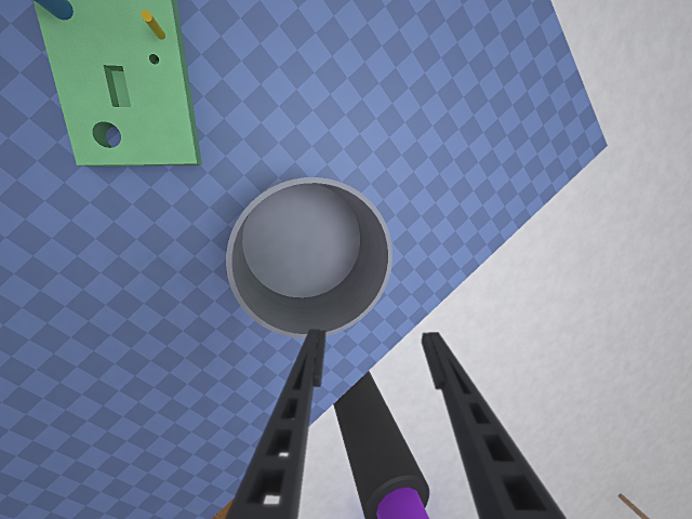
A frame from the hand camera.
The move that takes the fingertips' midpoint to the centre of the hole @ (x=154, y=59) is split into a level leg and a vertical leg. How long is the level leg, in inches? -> about 6.5 inches
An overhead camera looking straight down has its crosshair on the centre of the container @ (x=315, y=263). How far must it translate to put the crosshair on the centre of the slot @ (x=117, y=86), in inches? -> about 6.6 inches
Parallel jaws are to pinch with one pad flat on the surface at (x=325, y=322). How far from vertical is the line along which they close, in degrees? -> about 90°
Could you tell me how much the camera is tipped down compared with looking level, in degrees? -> about 69°
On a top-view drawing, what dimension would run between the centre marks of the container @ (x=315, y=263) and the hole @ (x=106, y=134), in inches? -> about 6.2 inches
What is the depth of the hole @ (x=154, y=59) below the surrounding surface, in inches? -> about 0.5 inches
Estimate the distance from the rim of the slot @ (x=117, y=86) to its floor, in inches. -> about 0.4 inches
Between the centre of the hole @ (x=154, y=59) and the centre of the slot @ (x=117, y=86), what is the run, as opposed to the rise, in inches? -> about 1.2 inches
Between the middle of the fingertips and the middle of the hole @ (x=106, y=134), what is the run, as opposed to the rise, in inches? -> about 6.3 inches
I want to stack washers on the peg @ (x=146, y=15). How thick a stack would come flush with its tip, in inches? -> about 0.9 inches
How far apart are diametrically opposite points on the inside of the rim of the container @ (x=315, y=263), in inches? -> about 4.2 inches
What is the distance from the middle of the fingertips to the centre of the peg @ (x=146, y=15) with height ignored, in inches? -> about 6.8 inches
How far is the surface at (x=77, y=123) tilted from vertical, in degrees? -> about 90°
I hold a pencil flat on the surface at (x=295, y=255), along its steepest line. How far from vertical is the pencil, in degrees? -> about 90°
